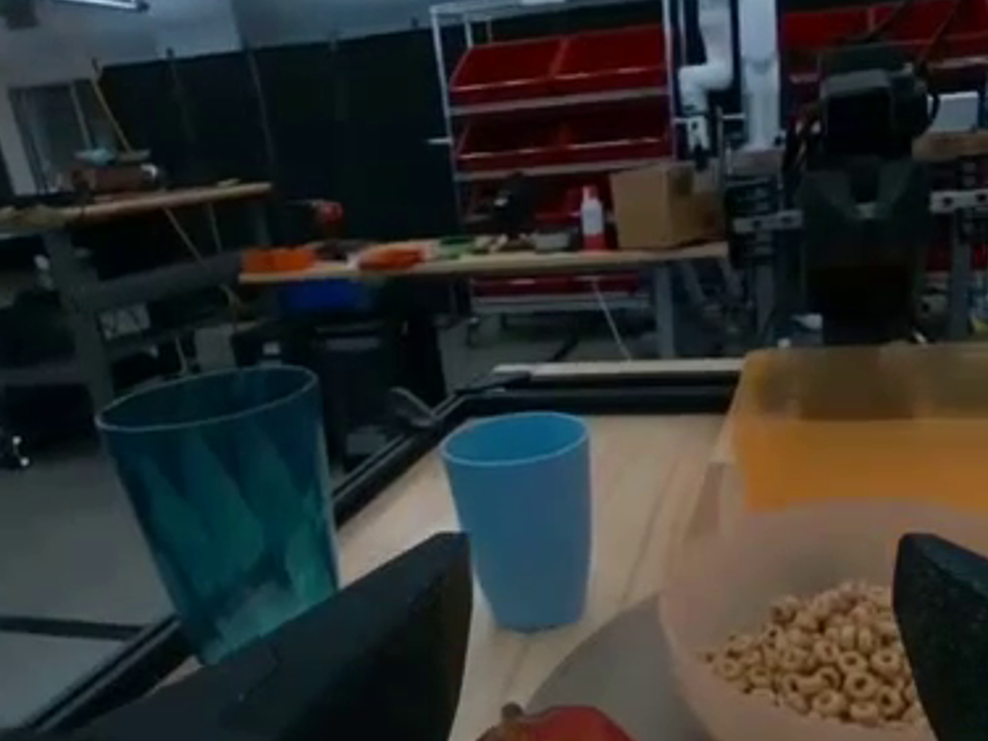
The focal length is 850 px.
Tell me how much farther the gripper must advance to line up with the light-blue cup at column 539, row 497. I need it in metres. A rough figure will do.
0.28 m
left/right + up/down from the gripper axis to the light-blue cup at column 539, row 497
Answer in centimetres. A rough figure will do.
5 cm left, then 12 cm down
